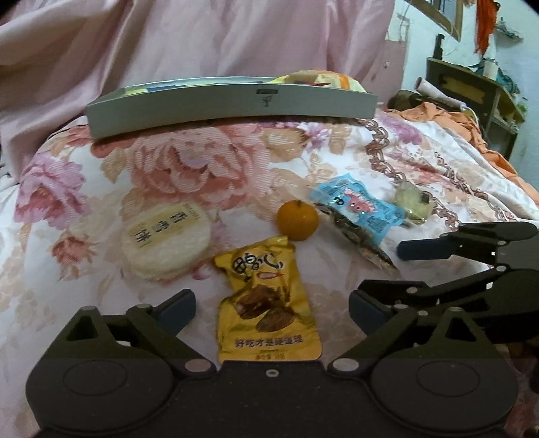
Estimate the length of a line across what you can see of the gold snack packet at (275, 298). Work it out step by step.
Real span ≈ 5.7 cm
Edge pixels: (221, 302), (307, 297)
Apparent span = √((307 − 221)² + (302 − 297)²) = 86 px
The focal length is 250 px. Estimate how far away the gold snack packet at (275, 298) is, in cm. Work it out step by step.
Distance = focal length × real span / apparent span = 250 × 5.7 / 86 = 16.6 cm
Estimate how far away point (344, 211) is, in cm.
23.9
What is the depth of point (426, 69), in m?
0.825
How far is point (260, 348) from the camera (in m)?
0.137
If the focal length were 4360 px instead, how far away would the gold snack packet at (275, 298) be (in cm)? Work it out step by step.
Distance = focal length × real span / apparent span = 4360 × 5.7 / 86 = 289.0 cm
